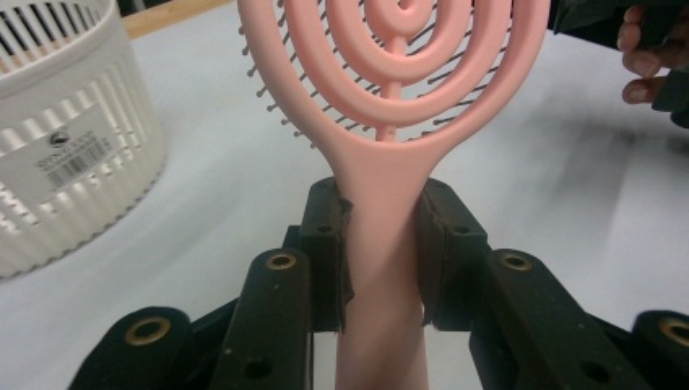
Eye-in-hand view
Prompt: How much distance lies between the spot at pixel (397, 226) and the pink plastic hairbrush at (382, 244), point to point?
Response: 0.2 inches.

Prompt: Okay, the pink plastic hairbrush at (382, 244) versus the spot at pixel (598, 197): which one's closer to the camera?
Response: The pink plastic hairbrush at (382, 244).

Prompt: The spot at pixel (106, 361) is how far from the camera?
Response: 2.0 inches.

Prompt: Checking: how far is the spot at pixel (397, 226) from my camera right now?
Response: 3.6 inches.

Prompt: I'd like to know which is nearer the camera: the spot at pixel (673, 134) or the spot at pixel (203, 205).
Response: The spot at pixel (203, 205).

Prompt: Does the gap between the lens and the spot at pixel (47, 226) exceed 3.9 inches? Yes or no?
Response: Yes.

